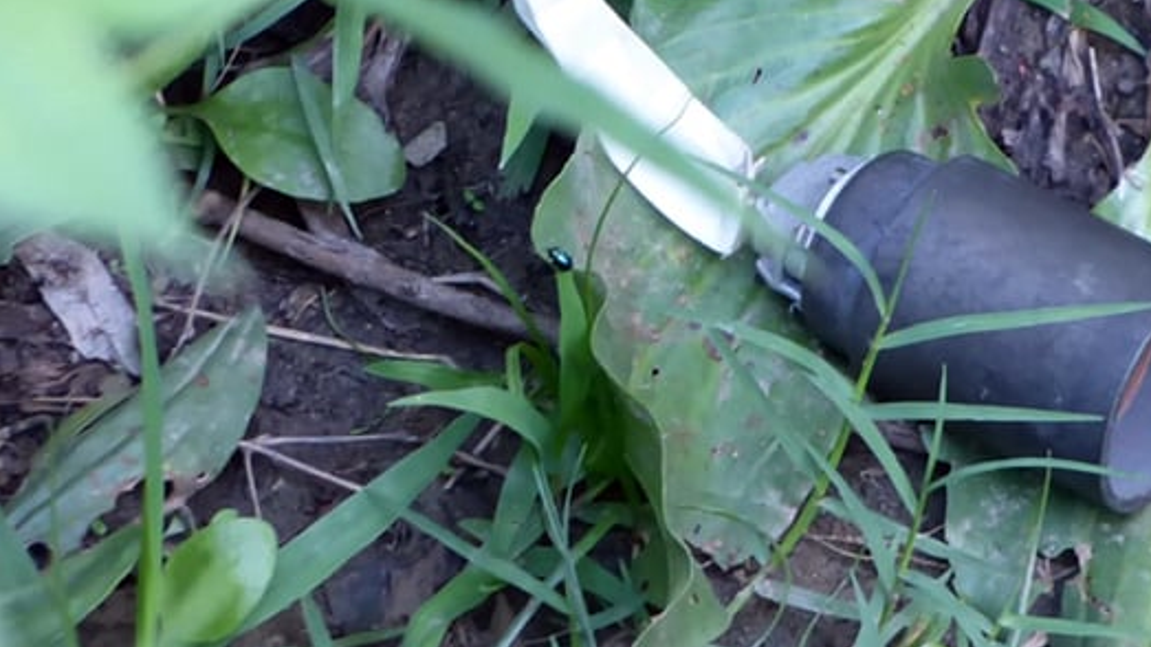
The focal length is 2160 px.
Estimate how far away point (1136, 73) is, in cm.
36.8
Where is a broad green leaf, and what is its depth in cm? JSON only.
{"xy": [672, 287], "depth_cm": 32.1}
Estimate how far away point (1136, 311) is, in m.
0.31
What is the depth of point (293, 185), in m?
0.32
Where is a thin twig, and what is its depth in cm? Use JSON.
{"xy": [366, 267], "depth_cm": 32.1}
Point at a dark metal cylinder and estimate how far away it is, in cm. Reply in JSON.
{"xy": [1042, 364], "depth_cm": 31.5}
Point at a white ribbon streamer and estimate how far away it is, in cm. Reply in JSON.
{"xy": [617, 64], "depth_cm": 32.0}
